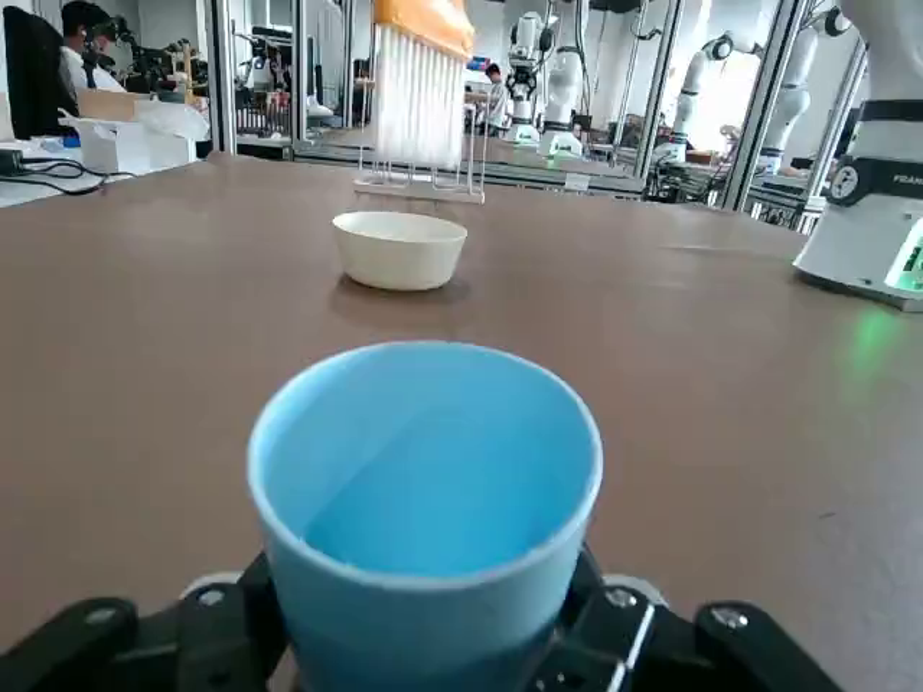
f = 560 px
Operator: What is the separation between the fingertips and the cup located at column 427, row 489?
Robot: 0.5 inches
